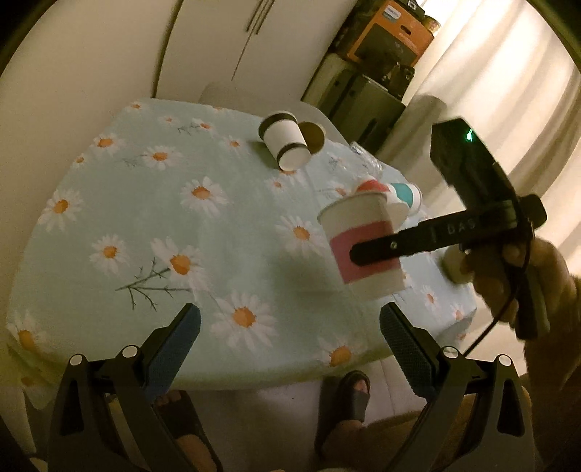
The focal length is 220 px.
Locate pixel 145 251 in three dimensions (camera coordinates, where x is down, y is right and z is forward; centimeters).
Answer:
(0.7, -13.6, 17.8)

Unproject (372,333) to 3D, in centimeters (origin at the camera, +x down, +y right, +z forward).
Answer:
(10.2, 9.1, 22.9)

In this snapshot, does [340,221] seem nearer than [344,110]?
Yes

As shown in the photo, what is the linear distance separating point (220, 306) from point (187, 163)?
0.20 m

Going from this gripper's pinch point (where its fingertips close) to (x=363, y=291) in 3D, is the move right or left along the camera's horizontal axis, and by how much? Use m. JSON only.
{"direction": "right", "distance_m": 0.064}

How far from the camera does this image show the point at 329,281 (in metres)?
0.25

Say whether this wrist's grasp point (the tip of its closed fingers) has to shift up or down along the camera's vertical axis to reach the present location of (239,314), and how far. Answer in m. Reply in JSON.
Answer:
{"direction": "down", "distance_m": 0.027}

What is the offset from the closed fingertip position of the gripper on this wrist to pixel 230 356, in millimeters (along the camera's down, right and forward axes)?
(56, -49, 28)

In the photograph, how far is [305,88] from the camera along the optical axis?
129.8 cm

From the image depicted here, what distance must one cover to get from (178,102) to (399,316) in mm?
536

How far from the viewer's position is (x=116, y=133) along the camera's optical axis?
0.808 feet

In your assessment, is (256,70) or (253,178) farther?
(256,70)

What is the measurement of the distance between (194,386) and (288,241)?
18.3cm

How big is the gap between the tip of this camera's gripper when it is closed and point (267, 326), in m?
0.07

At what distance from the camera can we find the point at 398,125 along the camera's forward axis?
1.03m

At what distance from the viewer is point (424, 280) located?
0.34m

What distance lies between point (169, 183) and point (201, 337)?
7.26 inches

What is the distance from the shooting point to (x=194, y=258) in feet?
0.65

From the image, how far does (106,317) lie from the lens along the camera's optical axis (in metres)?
0.13

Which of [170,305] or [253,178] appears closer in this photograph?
[170,305]

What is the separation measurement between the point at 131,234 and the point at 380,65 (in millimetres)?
1319

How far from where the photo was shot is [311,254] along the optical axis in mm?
265

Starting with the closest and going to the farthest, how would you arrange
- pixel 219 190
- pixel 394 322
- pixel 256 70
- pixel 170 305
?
pixel 394 322 → pixel 170 305 → pixel 219 190 → pixel 256 70

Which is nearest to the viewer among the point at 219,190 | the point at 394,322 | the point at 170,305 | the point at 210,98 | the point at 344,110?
the point at 394,322

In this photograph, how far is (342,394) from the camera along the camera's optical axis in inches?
20.05

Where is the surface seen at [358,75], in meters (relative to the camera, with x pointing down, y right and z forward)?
(-0.897, 0.357, 0.911)

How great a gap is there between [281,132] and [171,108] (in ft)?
0.83
